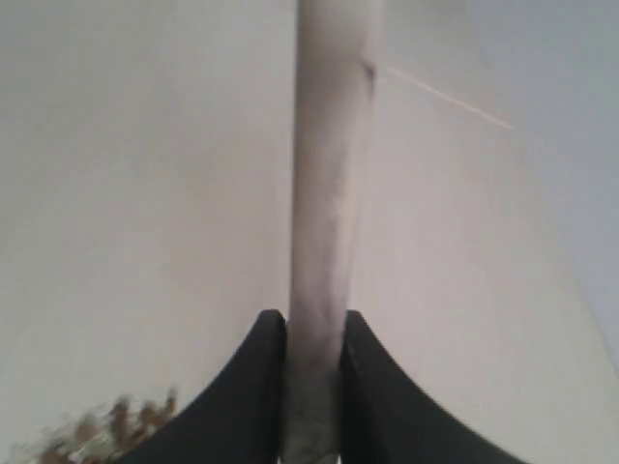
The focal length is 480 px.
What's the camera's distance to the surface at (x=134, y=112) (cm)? About 40.5 cm.
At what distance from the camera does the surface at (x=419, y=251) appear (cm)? About 45.3 cm.
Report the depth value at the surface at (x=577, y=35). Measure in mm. About 631 mm.
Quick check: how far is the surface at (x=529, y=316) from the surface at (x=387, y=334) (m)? About 0.179 m.
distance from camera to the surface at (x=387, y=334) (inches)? About 14.4 in.
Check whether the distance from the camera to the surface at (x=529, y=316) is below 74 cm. Yep.
